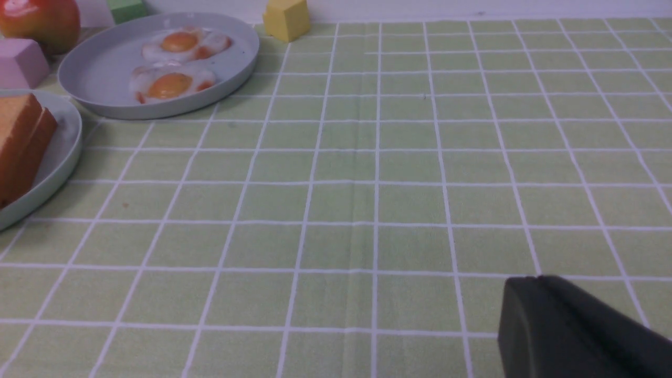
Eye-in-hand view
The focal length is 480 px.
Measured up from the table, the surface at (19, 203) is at 19 mm.
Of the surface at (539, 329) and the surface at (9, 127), the surface at (9, 127) is lower.
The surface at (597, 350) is 155 mm above the table.
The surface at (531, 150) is 0 mm above the table.
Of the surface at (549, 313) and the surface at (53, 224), the surface at (53, 224) is lower.
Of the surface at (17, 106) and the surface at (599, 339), the surface at (17, 106) is lower.
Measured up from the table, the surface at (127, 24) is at 19 mm.
